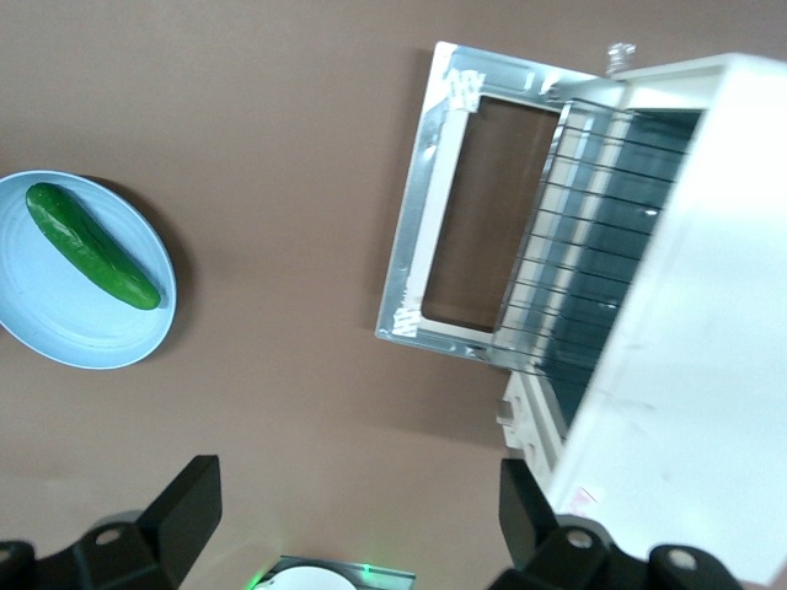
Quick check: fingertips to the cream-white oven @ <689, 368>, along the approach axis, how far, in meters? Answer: 0.156
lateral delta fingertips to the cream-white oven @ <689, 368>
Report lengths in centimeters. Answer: right: 20.1
